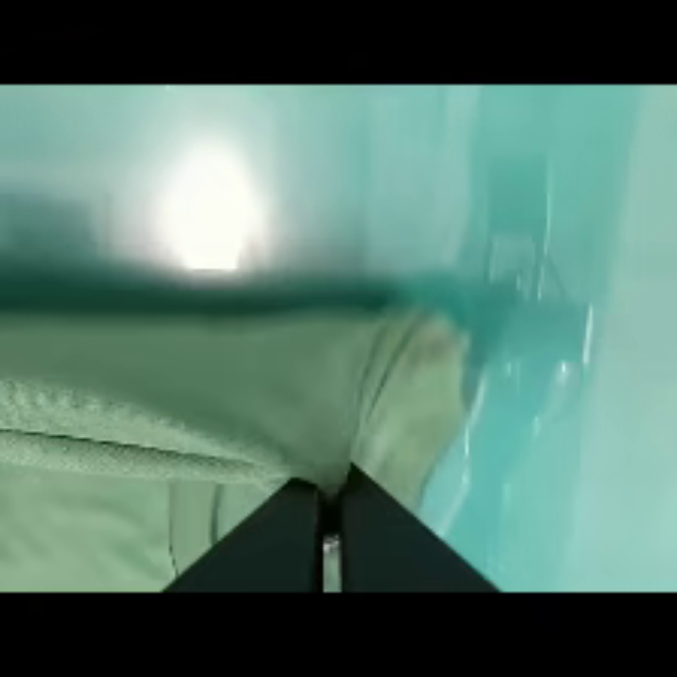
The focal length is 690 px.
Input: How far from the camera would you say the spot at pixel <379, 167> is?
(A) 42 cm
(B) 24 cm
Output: (B)
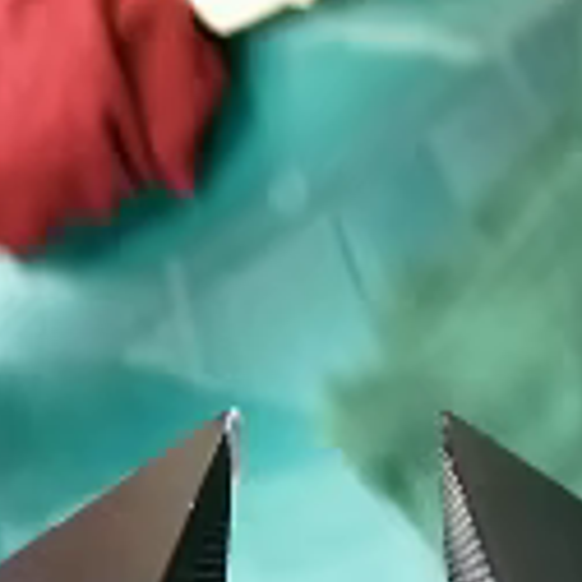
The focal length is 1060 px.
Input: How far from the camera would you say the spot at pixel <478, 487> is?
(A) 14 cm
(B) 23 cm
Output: (A)
